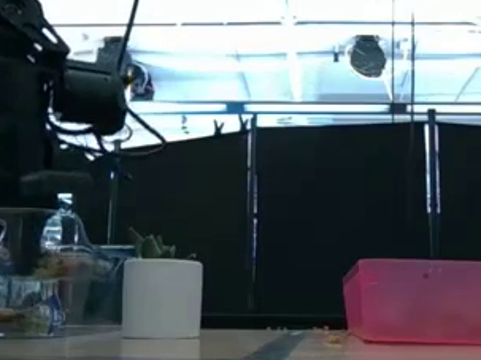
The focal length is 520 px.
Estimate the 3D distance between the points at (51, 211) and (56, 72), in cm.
14.3
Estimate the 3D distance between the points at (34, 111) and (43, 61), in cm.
6.4
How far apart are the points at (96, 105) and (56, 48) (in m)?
0.06
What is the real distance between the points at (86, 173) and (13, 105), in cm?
10.1
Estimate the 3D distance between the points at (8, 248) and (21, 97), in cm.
14.7
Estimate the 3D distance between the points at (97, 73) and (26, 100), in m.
0.08
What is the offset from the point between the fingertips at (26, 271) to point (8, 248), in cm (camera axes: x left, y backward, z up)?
1.2, 1.0, 2.4
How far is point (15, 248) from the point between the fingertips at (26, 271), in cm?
3.1
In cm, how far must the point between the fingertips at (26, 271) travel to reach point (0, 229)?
4.8
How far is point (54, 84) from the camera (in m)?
0.53
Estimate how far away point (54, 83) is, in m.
0.53
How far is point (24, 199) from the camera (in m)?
0.49
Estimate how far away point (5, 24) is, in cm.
48.7
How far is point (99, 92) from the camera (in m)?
0.54
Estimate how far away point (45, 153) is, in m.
0.52
